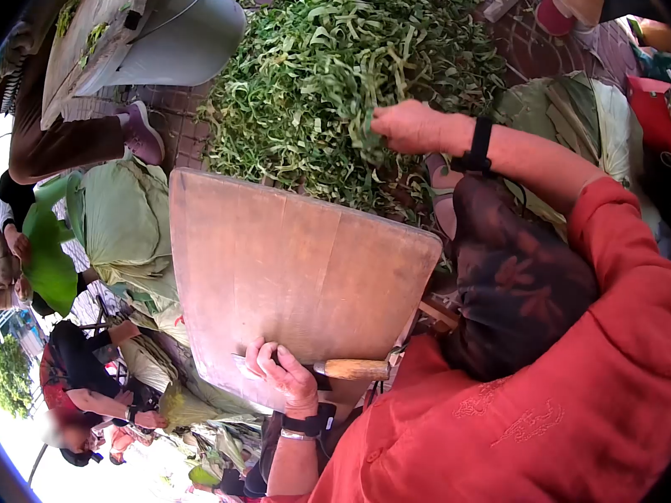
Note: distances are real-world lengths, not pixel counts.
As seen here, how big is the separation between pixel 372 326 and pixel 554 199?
0.272 meters

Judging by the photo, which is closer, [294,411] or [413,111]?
[413,111]

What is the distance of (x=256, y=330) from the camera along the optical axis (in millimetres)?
349

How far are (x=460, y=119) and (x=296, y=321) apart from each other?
0.328 m

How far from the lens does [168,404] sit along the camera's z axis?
837mm

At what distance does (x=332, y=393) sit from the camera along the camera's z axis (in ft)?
1.305

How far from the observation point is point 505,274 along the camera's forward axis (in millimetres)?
165

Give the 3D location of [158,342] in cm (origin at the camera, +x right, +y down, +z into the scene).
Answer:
(-87.2, 45.3, 99.4)

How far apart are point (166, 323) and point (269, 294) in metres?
0.671

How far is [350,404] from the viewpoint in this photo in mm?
408

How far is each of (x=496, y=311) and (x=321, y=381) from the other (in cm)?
31.8

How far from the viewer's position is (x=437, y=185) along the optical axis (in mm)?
445

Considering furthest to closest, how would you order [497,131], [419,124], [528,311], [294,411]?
[294,411]
[419,124]
[497,131]
[528,311]

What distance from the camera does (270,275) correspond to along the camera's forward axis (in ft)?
0.976

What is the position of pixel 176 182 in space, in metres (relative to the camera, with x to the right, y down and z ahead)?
(-0.193, -0.081, 0.262)

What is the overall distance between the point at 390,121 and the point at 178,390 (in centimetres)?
140.6

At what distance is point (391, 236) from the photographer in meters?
0.252

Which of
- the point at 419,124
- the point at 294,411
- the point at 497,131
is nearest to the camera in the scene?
the point at 497,131

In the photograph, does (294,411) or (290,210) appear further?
(294,411)

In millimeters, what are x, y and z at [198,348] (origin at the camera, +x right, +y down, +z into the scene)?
(-256, 183, 411)

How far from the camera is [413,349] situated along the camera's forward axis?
403 millimetres

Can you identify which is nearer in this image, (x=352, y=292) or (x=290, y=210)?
(x=290, y=210)

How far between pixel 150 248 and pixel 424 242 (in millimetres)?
679
